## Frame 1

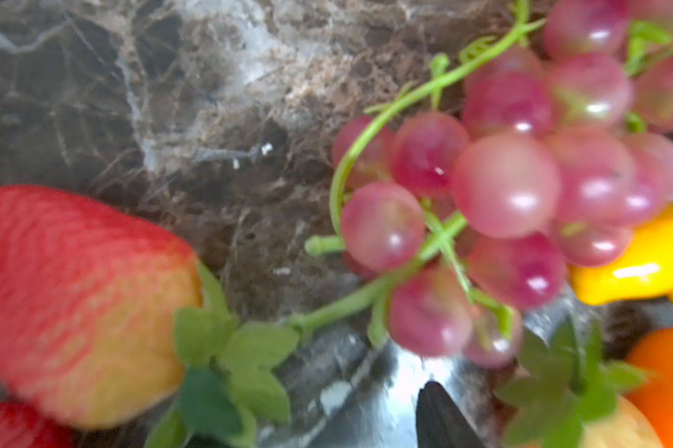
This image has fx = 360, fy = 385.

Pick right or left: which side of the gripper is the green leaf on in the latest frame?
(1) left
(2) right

(1)

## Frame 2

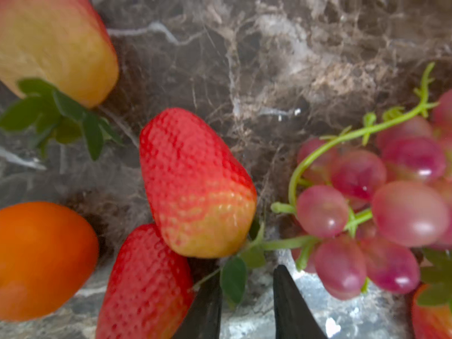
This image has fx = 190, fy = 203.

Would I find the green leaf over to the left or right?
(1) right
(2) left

(2)

